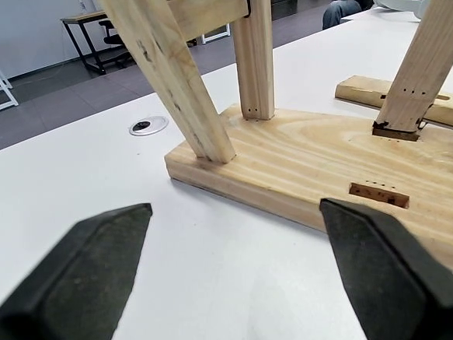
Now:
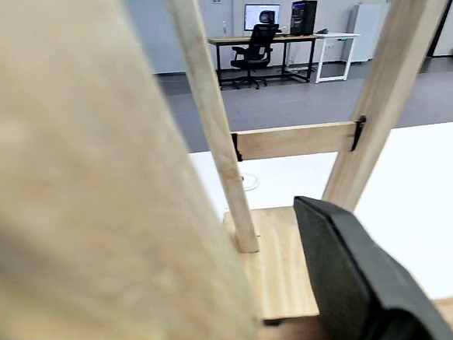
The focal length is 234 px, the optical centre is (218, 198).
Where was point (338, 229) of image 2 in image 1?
on the gripper
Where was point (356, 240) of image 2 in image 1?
on the gripper
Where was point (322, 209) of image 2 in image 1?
on the gripper
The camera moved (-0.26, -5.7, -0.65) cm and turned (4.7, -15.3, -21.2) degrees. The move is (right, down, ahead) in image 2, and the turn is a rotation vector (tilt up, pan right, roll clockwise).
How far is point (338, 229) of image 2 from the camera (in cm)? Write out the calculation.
In image 1: it moves with the camera, so can't triangulate
Depth ≈ 6.5 cm
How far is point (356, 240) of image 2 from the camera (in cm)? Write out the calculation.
In image 1: it moves with the camera, so can't triangulate
Depth ≈ 6.2 cm
